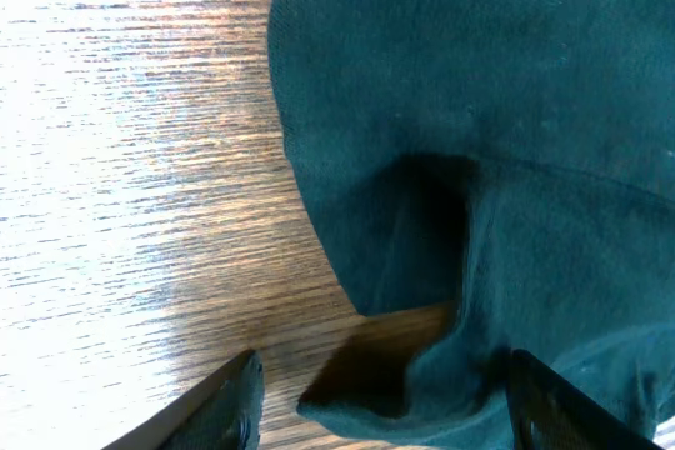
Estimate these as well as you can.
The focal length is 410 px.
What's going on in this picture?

A dark teal piece of fabric lies folded and rumpled on a wood-grain surface, with two black gripper fingers reaching in from the bottom.

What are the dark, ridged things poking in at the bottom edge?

The gripper's fingers

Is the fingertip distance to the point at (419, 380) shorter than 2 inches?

Yes.

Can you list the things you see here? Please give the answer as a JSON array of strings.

["dark teal cloth", "wood-grain surface", "black gripper fingers"]

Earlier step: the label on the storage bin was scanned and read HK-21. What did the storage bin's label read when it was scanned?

HK-21

